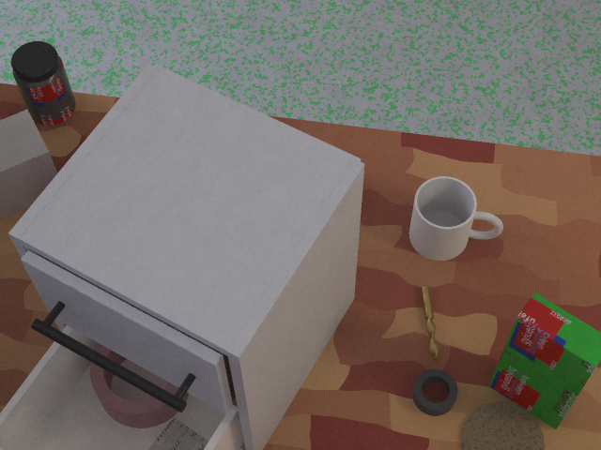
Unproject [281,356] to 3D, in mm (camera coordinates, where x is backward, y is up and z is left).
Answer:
(-996, -131, 19)

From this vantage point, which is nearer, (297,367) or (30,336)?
(297,367)

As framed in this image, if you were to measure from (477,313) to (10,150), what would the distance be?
1.948 ft

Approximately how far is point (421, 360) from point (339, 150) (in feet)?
1.061

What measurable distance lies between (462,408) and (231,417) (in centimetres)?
28.1

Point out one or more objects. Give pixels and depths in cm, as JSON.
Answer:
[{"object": "box", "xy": [547, 360], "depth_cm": 101.4}]

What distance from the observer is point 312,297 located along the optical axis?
1.003 metres

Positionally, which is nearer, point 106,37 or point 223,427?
point 223,427

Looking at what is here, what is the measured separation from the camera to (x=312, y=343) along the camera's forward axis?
110.2cm

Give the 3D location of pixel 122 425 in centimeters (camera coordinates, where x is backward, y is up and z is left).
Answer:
(-111.5, -22.3, 19.8)

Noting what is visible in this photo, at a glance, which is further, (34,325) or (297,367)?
(297,367)

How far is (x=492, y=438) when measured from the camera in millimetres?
1114

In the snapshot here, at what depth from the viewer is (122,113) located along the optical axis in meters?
0.987

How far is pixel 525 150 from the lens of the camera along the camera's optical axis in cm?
131.2

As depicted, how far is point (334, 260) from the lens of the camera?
1020 millimetres

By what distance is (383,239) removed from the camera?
124.7cm

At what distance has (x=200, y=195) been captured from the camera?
93.8 cm

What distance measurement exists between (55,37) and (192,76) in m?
0.378
